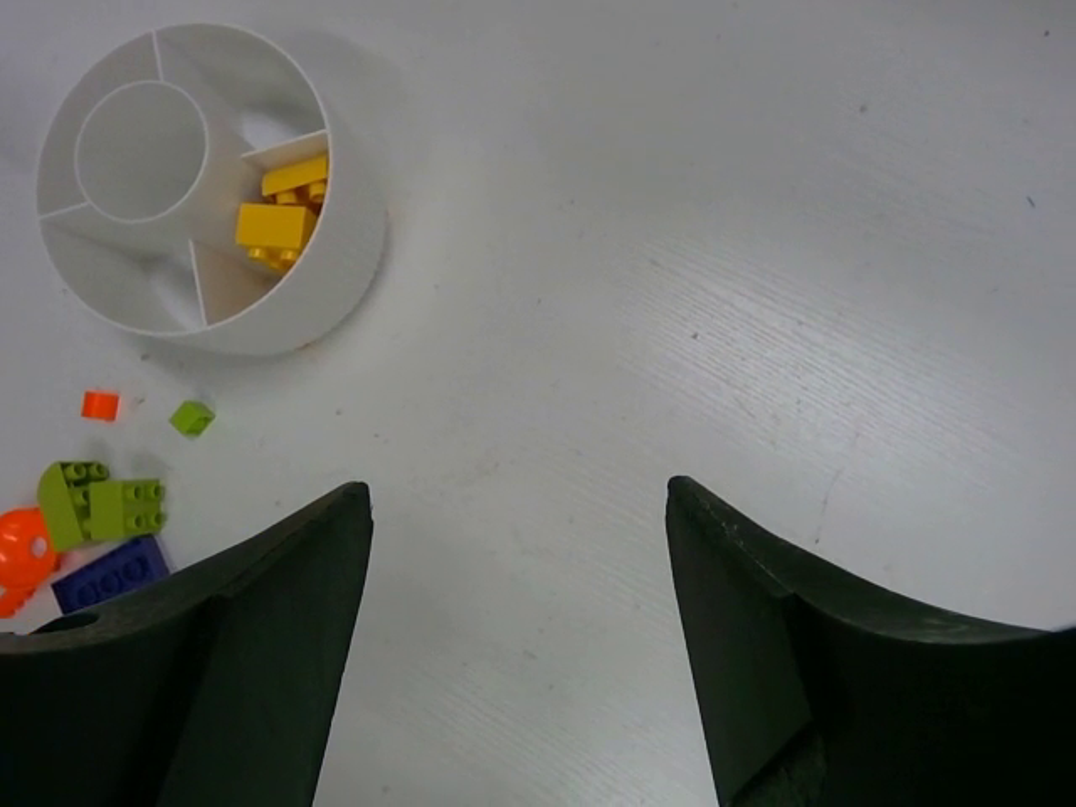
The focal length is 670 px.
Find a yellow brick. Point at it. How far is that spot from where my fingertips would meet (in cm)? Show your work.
Where the fingertips would meet: pixel (518, 494), depth: about 14.9 cm
Yellow brick: pixel (308, 172), depth: about 29.9 cm
Forward = object depth - fingertip depth = 29.9 - 14.9 = 15.0 cm
Right of the fingertips: about -10.0 cm
Down from the fingertips: about -12.6 cm
Distance = sqrt(forward^2 + right^2 + down^2) = sqrt(15.0^2 + (-10.0)^2 + (-12.6)^2) = 22.0 cm
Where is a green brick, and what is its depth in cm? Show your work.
Pixel: (125, 508)
Edges: (126, 481), (126, 537)
Span in the image = 537 - 481 = 56 px
Actual span: about 3.1 cm
Depth = focal length * actual span / span in the image = 670 * 3.1 / 56 = 37.1 cm
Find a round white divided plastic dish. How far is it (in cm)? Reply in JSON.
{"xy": [165, 138], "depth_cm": 29.8}
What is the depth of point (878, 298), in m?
0.35
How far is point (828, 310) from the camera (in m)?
0.35
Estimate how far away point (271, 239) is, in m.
0.30
